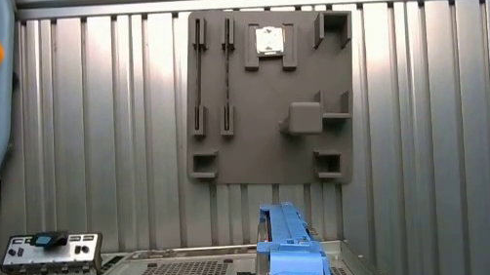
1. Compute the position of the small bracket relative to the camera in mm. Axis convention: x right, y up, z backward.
(-193, -104, -360)
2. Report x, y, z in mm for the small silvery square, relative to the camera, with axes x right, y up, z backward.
(18, 124, -476)
